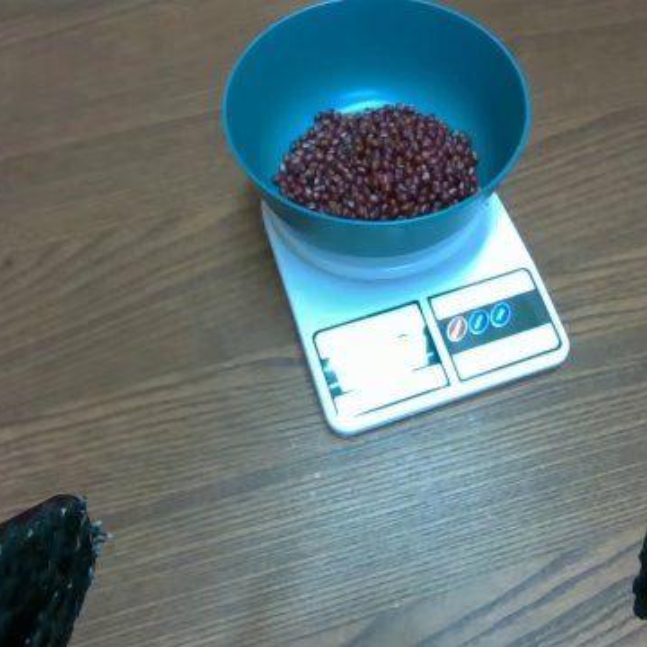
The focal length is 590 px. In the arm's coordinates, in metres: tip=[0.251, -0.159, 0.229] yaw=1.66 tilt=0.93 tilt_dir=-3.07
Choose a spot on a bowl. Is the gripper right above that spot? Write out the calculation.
Bowl: pixel (358, 54)
Going straight down, the gripper lands at: (365, 593)
Gap right in the picture ≈ -0.009 m
Gap up in the picture ≈ 0.314 m
Picture right, in the arm's axes = (cos(yaw), sin(yaw)) = (cos(1.66), sin(1.66)) = (-0.089, 0.996)
Picture up, in the arm's axes = (-sin(yaw), cos(yaw)) = (-0.996, -0.089)
Move = gap right · picture right + gap up · picture up = -0.009 · (-0.089, 0.996) + 0.314 · (-0.996, -0.089) = (-0.312, -0.037) m
Target = tip + move = (0.251, -0.159) + (-0.312, -0.037) = (-0.061, -0.196) m
Length of the move = √((-0.312)² + (-0.037)²) = 0.314 m
Lined up (within 0.02 m)? 0.314 ≥ 0.02, so no
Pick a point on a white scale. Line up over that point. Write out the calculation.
White scale: pixel (430, 324)
Going straight down, the gripper lands at: (365, 593)
Gap right in the picture ≈ 0.037 m
Gap up in the picture ≈ 0.147 m
Picture right, in the arm's axes = (cos(yaw), sin(yaw)) = (cos(1.66), sin(1.66)) = (-0.089, 0.996)
Picture up, in the arm's axes = (-sin(yaw), cos(yaw)) = (-0.996, -0.089)
Move = gap right · picture right + gap up · picture up = 0.037 · (-0.089, 0.996) + 0.147 · (-0.996, -0.089) = (-0.150, 0.024) m
Target = tip + move = (0.251, -0.159) + (-0.150, 0.024) = (0.101, -0.135) m
Length of the move = √((-0.150)² + 0.024²) = 0.152 m
Lined up before the move (within 0.02 m)? 0.152 ≥ 0.02, so no
